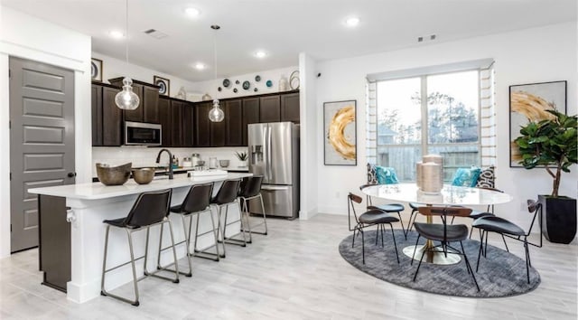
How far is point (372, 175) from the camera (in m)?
4.885
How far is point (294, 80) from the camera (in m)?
5.672
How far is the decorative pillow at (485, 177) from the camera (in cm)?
412.5
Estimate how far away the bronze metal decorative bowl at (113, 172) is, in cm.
263.1
